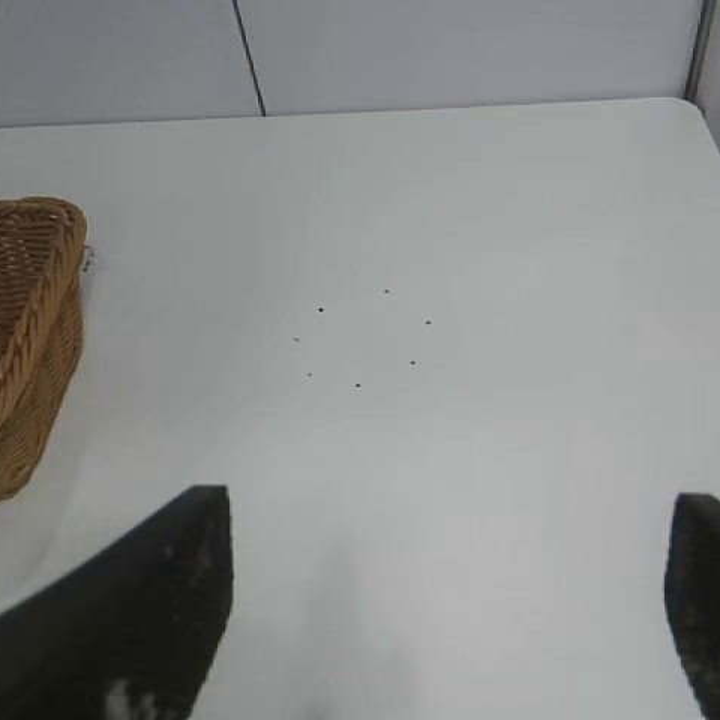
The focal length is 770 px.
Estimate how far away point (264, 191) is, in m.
0.61
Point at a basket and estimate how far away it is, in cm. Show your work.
Pixel: (23, 243)
Edges: (25, 198), (25, 483)
Apparent size = 483 - 198 = 285 px
Real size ≈ 16.8 cm
Distance from the camera = focal length · real size / apparent size = 770 · 16.8 / 285 = 45.4 cm
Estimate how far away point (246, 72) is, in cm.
66.8
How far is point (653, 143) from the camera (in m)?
0.65
